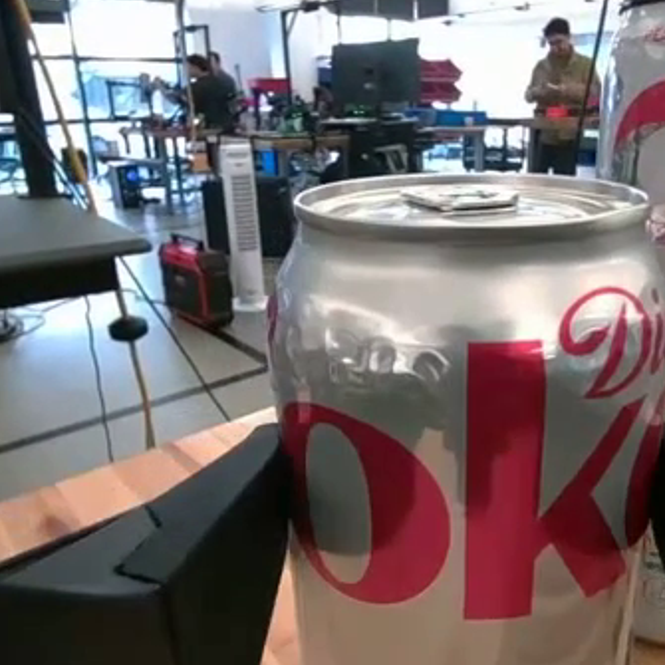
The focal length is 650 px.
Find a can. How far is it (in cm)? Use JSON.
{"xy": [471, 334], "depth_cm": 8.1}
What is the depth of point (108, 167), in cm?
491.1
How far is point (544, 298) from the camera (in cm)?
8.3
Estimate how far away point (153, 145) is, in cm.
484.4
